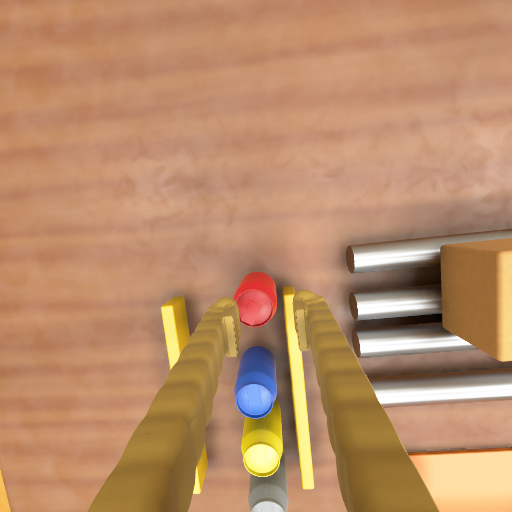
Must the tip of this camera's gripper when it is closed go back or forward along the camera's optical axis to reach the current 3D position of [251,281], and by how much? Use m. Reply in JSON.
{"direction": "forward", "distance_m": 0.052}

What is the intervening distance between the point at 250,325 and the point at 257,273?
0.251ft

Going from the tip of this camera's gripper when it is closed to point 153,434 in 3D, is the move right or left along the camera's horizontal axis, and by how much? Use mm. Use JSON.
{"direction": "left", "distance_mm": 43}

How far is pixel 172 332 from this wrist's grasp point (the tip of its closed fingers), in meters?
0.150

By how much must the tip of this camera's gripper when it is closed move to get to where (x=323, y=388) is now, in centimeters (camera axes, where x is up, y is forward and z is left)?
(-0.6, -11.0, -2.1)

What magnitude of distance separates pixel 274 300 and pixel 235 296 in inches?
1.62

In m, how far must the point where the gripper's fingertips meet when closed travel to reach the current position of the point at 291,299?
0.085

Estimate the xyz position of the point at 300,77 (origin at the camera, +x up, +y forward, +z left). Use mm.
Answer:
(219, 318, -55)

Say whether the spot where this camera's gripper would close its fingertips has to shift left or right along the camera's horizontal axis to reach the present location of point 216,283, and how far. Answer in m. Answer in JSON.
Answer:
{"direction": "left", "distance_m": 0.063}

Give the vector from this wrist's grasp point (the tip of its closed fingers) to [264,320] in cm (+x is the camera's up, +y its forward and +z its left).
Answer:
(-1.2, 4.0, 0.1)

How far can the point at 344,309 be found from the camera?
0.349m

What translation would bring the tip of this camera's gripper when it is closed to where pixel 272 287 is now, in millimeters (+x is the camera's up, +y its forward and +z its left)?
(19, 63, -9)

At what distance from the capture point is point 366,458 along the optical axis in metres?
0.070

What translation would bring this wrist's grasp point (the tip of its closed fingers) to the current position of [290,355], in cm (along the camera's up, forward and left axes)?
(-6.6, 8.7, -3.3)

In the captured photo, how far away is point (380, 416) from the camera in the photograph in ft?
0.272

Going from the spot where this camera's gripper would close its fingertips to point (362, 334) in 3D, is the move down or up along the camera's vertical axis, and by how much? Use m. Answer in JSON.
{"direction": "down", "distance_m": 0.044}

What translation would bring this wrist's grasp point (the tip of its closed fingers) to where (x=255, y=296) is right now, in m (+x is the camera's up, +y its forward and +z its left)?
(0.013, 0.037, 0.010)

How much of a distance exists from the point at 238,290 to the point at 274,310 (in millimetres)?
43

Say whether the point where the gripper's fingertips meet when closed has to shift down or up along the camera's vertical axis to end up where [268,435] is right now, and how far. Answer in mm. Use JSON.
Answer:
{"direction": "down", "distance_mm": 148}

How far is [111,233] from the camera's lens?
13.94 inches
